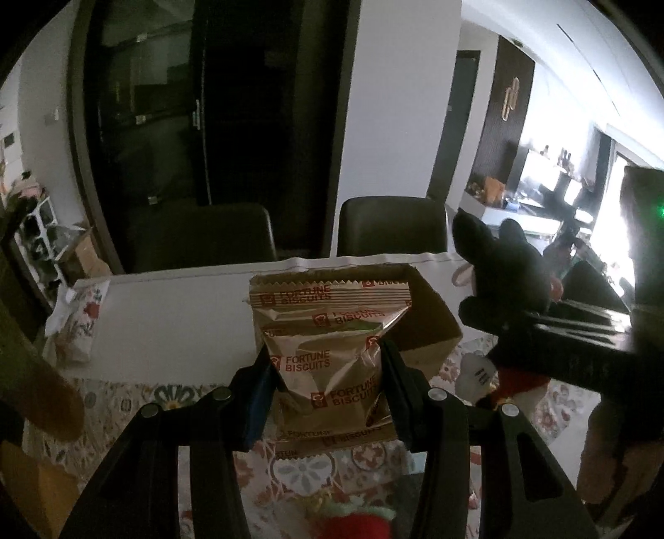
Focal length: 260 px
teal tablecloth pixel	not in view
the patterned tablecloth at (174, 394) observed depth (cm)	31.9
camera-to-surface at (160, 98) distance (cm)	84.5
